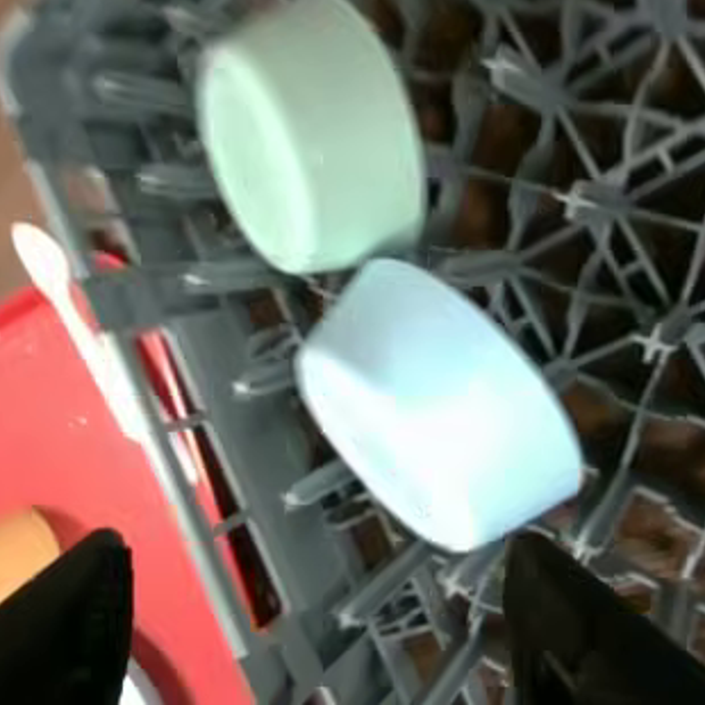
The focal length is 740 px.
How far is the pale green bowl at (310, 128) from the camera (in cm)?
27.7
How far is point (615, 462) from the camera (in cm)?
32.0
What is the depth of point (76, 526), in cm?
52.0
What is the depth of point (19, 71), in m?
0.38
